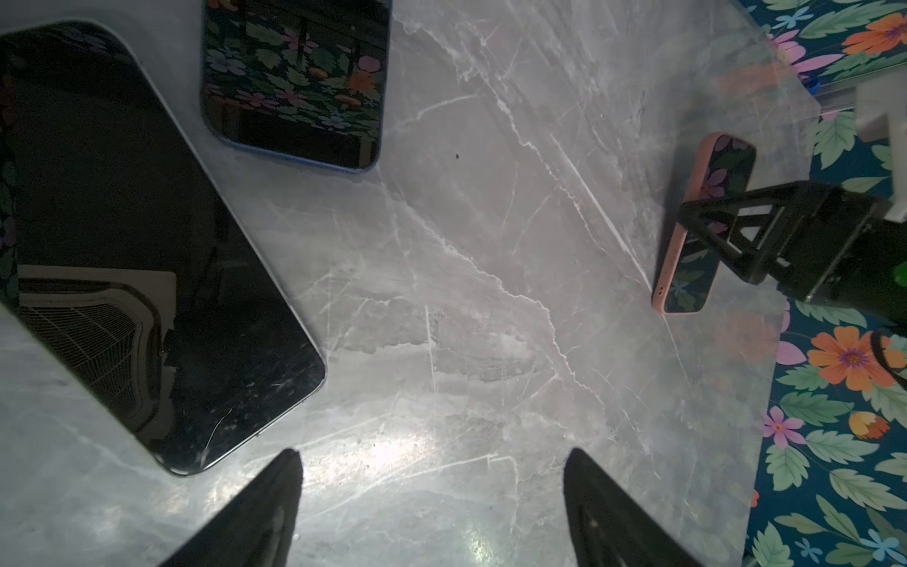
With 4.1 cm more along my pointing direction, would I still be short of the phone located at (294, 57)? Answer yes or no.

yes

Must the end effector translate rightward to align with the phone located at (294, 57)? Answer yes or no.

no

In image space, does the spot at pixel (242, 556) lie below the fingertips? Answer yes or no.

Yes.

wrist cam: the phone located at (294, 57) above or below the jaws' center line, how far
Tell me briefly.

Moving 10.8 cm up aligns it.

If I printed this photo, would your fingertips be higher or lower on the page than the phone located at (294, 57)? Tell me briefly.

In the photo, the fingertips appear lower than the phone located at (294, 57).

